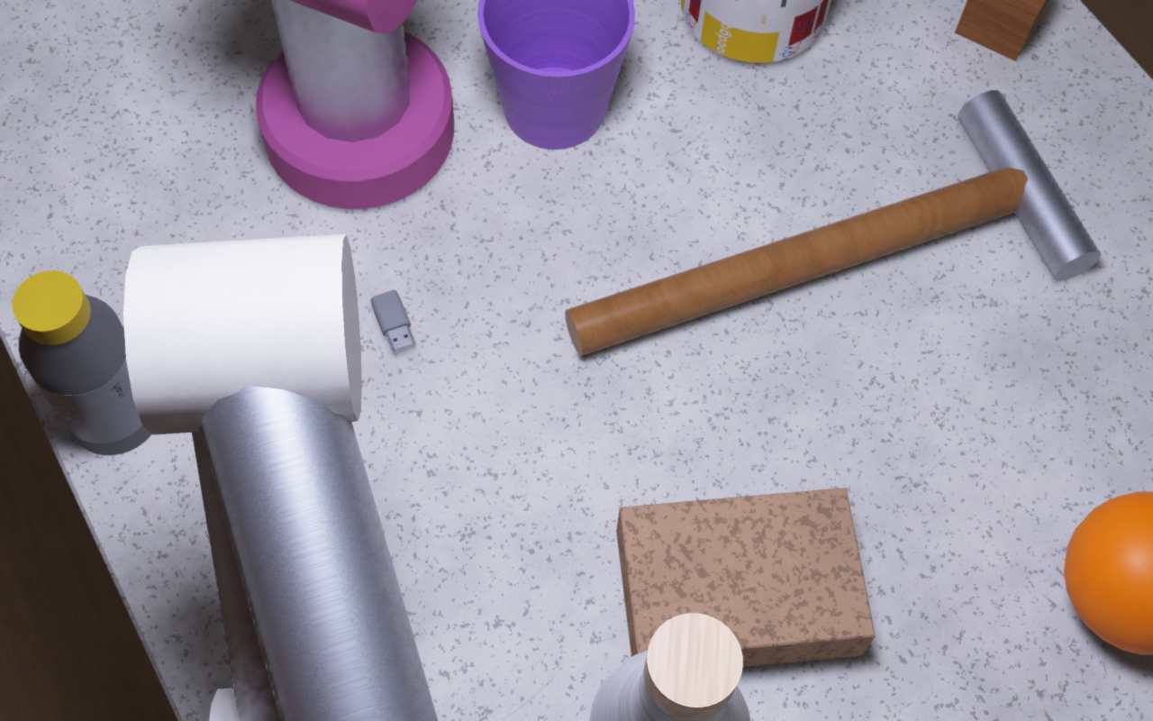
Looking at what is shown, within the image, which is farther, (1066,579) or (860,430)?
(860,430)

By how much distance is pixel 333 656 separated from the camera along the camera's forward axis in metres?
0.468

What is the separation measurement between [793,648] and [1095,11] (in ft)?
4.864

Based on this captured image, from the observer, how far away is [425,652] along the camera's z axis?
0.702 m

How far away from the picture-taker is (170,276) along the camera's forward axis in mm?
476

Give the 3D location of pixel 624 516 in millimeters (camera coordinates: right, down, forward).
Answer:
(22, 73, 699)

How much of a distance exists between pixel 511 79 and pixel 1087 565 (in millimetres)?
367

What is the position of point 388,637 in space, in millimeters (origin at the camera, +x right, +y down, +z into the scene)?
(-60, 88, 477)

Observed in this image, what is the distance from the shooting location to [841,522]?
2.299 ft

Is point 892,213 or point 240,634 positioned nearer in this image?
point 240,634

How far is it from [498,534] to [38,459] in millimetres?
1032

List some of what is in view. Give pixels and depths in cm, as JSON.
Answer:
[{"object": "bottle", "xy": [78, 361], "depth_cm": 66.4}, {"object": "plug", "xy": [393, 321], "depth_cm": 77.1}]

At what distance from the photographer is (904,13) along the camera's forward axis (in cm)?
88.1

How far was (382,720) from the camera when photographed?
46.9 centimetres

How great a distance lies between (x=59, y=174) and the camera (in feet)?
2.675

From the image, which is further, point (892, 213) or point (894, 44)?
point (894, 44)

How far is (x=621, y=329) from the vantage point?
0.759 metres

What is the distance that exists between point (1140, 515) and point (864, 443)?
13.9 centimetres
